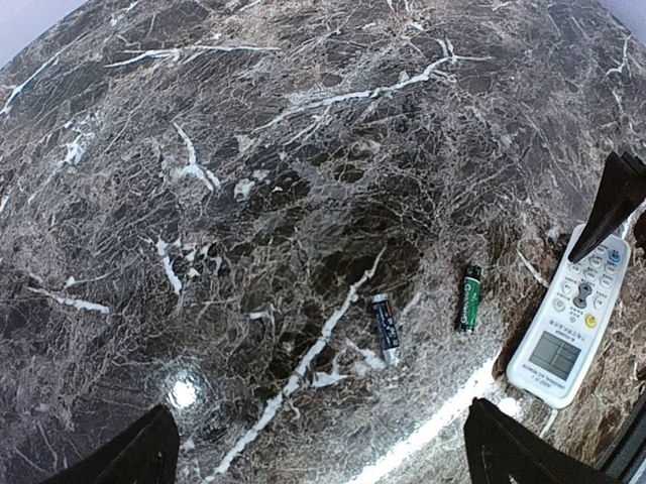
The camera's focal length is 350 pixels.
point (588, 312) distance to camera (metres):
0.175
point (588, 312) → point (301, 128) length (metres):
0.235
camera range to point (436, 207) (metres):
0.220
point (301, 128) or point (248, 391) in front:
point (248, 391)
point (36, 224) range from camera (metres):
0.218
